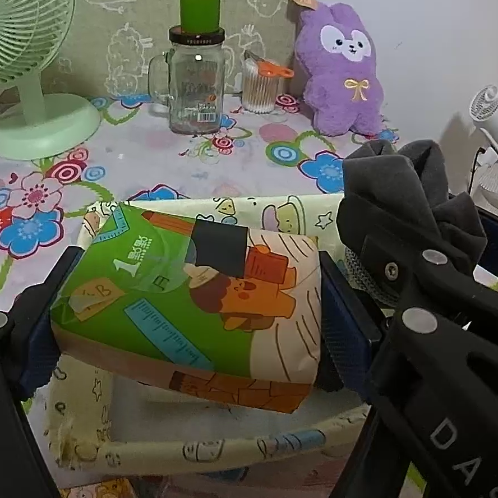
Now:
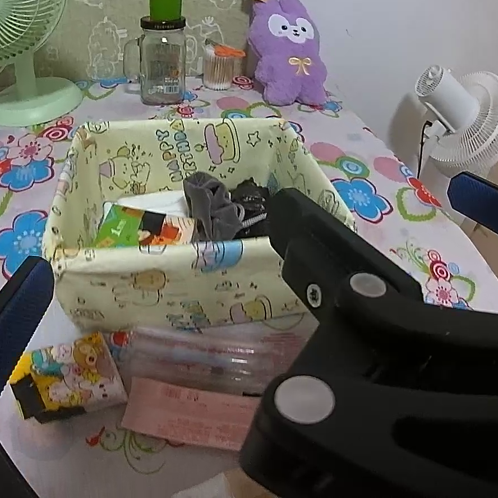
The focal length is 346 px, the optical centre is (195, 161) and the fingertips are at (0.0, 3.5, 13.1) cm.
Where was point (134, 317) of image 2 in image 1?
[166, 470]
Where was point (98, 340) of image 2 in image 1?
[124, 487]
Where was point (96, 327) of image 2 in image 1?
[118, 473]
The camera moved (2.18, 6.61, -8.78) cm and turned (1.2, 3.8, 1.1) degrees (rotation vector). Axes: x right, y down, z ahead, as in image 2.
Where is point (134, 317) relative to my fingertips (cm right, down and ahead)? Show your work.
Match in image 1: (166, 470)
Lens distortion: too large to triangulate
Depth ≈ 21.6 cm
Right of the camera ≈ -4.1 cm
Down from the camera ≈ 10.6 cm
Offset = (right, down, depth) - fingertips = (-4.1, 10.6, 21.6) - (0.0, 3.5, 13.1) = (-4.1, 7.1, 8.5) cm
Between the fingers? no
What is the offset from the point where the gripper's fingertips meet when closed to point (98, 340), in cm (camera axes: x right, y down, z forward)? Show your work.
Match in image 1: (124, 487)
Lens distortion: too large to triangulate
Depth ≈ 20.8 cm
Right of the camera ≈ -6.6 cm
Down from the camera ≈ 12.3 cm
Offset = (right, down, depth) - fingertips = (-6.6, 12.3, 20.8) - (0.0, 3.5, 13.1) = (-6.6, 8.8, 7.7) cm
Between the fingers? no
